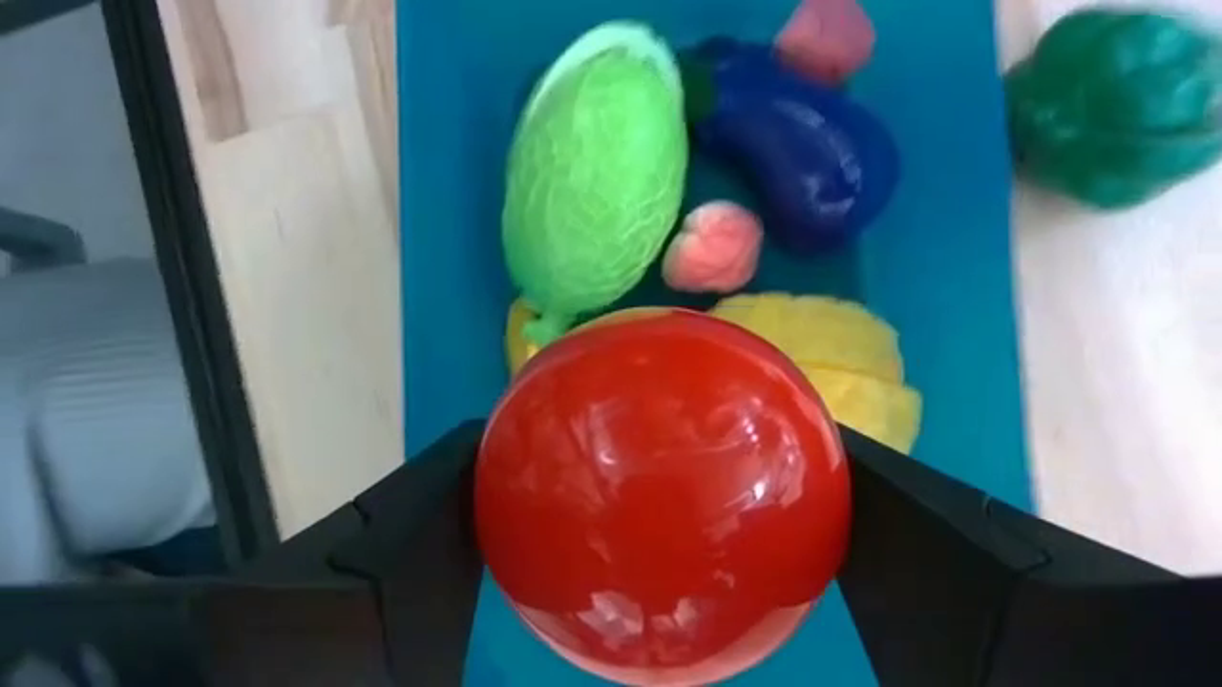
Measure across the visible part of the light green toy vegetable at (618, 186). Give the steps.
Actual span ≈ 4.2 cm
Edge pixels: (509, 174), (679, 194)
Span in pixels = √((679 - 509)² + (194 - 174)²) = 171 px
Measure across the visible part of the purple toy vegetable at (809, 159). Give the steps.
Actual span ≈ 6.7 cm
Edge pixels: (712, 40), (862, 225)
Span in pixels = √((862 - 712)² + (225 - 40)²) = 238 px
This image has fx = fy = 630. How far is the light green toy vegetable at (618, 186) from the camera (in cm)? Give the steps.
Distance from the camera = focal length · actual span / span in pixels = 630 · 4.2 / 171 = 15.5 cm
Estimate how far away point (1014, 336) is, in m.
0.177
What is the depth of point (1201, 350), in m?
0.176
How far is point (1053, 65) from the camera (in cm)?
15.8
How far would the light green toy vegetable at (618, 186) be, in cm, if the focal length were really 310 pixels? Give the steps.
Distance from the camera = focal length · actual span / span in pixels = 310 · 4.2 / 171 = 7.6 cm
